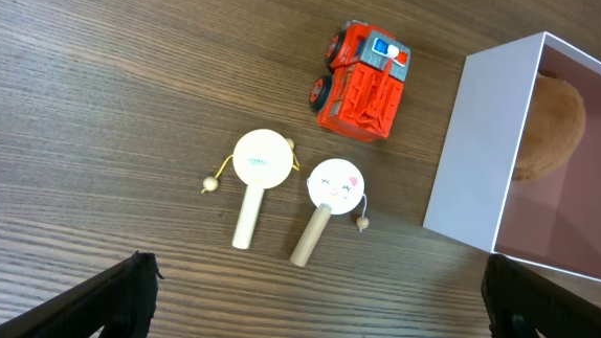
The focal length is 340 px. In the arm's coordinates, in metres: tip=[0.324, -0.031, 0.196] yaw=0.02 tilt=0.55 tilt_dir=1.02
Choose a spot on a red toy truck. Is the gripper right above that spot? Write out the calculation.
Red toy truck: pixel (355, 96)
Where the gripper would land: (246, 188)
Error right in the image ≈ 0.073 m
Error up in the image ≈ 0.073 m
Image right, in the arm's axes = (cos(yaw), sin(yaw)) = (cos(0.02), sin(0.02)) = (1.000, 0.020)
Image up, in the arm's axes = (-sin(yaw), cos(yaw)) = (-0.020, 1.000)
Move = error right * image right + error up * image up = 0.073 * (1.000, 0.020) + 0.073 * (-0.020, 1.000) = (0.072, 0.074) m
Target = tip + move = (0.324, -0.031) + (0.072, 0.074) = (0.396, 0.043) m
Length of the move = sqrt(0.072^2 + 0.074^2) = 0.103 m
Lined up (within 0.02 m)? 0.103 >= 0.02, so no
